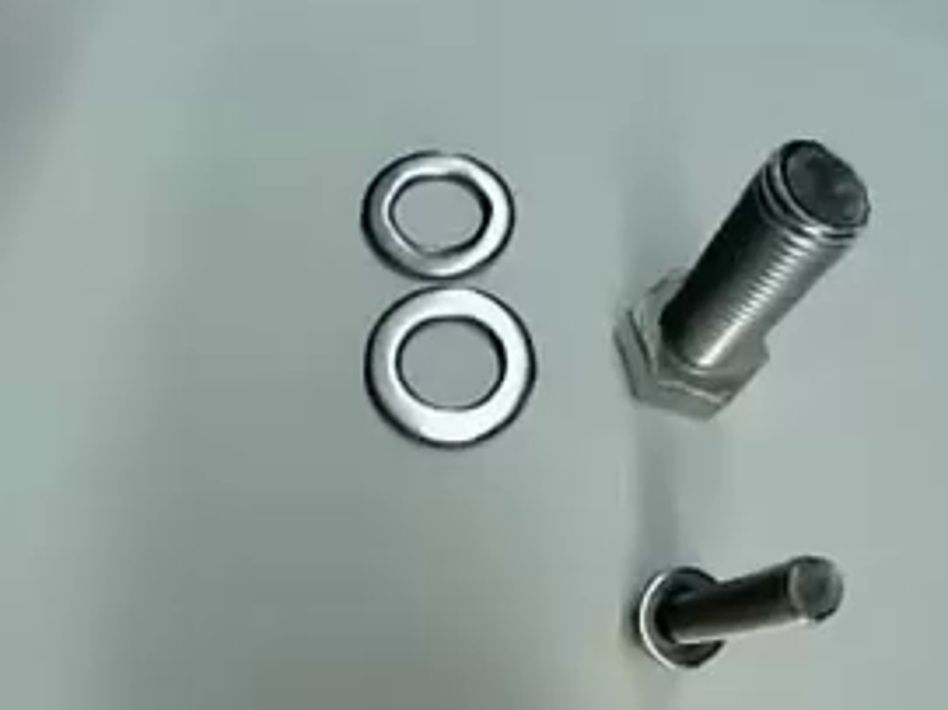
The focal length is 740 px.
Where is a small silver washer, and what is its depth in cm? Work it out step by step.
Pixel: (432, 166)
Endpoints: (365, 215), (512, 215)
Apparent size = 512 - 365 = 147 px
Actual size: about 3.5 cm
Depth = focal length * actual size / apparent size = 740 * 3.5 / 147 = 17.6 cm
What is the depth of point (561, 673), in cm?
14.1
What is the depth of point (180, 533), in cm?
14.3
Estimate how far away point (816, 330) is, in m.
0.170
